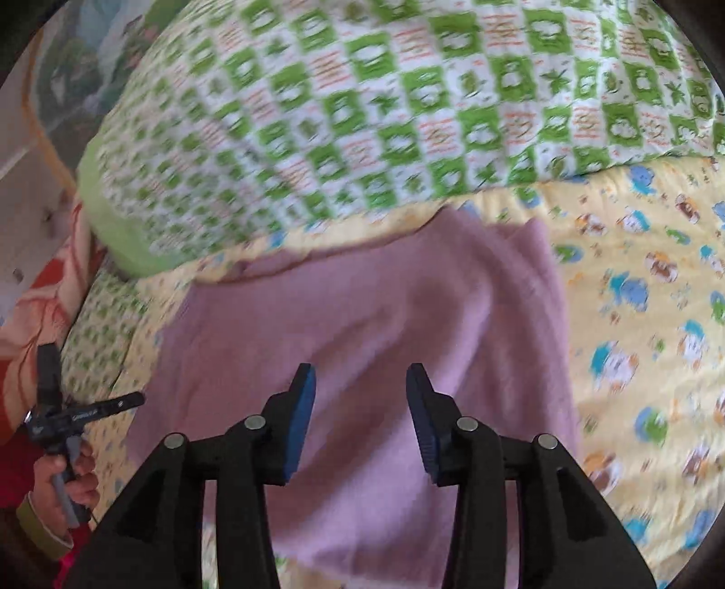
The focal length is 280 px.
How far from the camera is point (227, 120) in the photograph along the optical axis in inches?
9.28

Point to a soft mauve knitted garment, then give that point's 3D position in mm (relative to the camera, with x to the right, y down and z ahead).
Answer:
(362,308), at (1, 6, 215)

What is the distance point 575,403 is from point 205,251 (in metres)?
0.54

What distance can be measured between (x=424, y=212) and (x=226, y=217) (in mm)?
287

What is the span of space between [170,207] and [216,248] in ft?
0.37

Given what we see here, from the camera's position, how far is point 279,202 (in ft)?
1.07

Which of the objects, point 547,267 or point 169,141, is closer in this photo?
point 547,267

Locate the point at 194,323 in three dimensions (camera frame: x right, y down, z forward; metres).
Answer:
(-0.216, 0.030, 0.318)

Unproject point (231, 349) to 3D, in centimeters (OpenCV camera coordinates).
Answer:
(-13.1, 4.9, 26.0)

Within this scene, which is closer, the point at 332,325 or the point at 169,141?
the point at 332,325

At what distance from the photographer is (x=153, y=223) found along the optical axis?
40.0 cm

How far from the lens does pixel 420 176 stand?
25.8 cm

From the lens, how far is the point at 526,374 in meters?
0.13

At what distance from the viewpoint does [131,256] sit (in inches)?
20.21

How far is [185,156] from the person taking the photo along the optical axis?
0.925 ft

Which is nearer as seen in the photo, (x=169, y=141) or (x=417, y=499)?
(x=417, y=499)

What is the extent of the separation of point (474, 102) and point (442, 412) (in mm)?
240

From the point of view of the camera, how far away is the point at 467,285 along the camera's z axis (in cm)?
17.7
